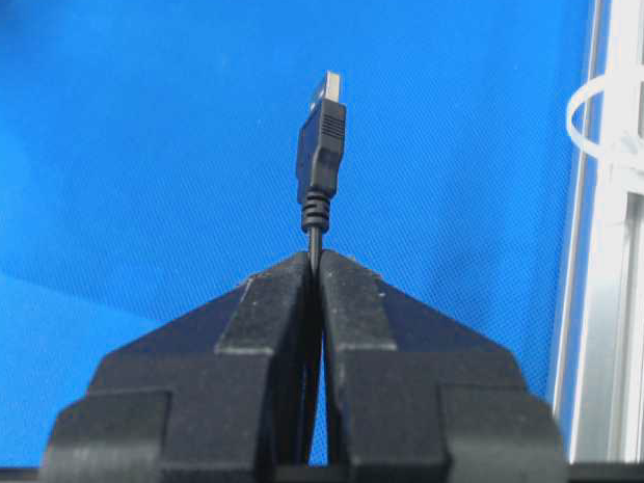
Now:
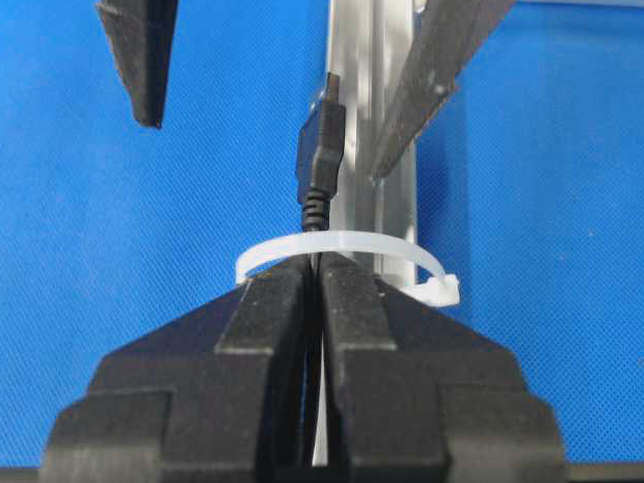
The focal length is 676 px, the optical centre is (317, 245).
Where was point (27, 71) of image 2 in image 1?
out of view
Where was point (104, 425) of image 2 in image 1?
on the gripper
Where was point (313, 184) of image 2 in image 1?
moved
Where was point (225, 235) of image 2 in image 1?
[495, 106]
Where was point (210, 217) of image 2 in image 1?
[482, 90]
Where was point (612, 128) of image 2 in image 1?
out of view
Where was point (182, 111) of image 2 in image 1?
[461, 0]
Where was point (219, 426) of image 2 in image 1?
on the gripper
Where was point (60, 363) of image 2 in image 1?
[351, 184]
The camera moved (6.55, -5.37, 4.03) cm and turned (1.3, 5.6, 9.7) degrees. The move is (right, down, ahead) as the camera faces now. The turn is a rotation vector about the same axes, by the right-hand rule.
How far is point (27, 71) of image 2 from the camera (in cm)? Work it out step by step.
Match in image 1: out of view, so can't triangulate
Estimated depth: about 26.0 cm
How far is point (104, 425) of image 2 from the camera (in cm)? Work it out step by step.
Match in image 1: it moves with the camera, so can't triangulate
Estimated depth: about 7.8 cm
